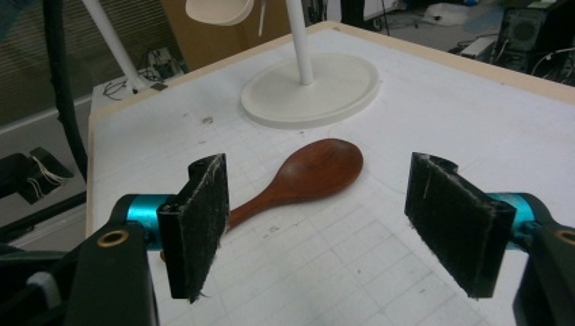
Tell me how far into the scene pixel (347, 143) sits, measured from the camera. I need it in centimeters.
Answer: 31.6 centimeters
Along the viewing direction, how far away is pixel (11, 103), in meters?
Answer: 2.273 meters
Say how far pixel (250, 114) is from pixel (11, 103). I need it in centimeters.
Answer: 282.2 centimeters
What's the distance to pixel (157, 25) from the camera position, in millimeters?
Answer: 2382 millimeters
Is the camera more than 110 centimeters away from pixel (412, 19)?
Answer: Yes
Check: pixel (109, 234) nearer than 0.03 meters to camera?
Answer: No
